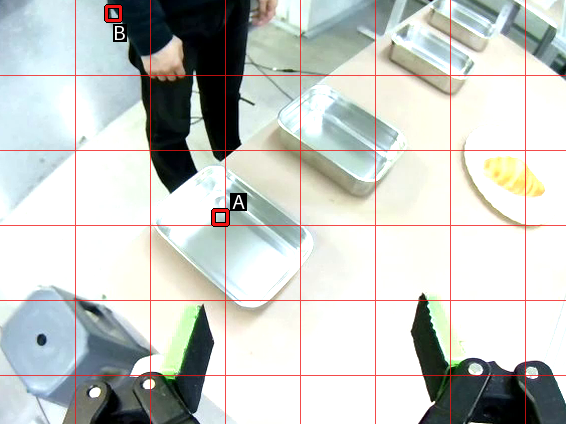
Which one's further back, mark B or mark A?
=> Mark B.
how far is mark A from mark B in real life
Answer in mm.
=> 2617 millimetres.
